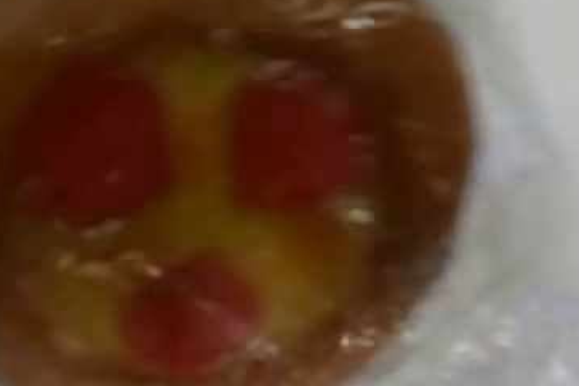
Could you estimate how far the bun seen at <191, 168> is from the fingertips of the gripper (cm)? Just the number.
1.9

